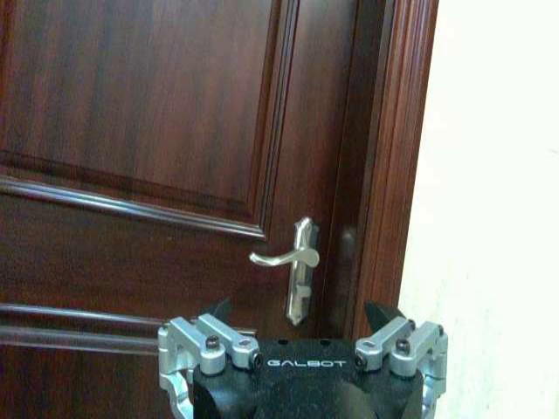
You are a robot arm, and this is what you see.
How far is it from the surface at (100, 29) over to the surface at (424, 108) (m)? About 0.530 meters.
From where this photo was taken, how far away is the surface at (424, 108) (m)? About 0.473 meters.
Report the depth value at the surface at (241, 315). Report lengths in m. About 0.511 meters.
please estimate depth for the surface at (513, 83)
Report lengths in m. About 0.512 meters.
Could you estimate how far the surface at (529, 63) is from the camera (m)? About 0.519 meters.
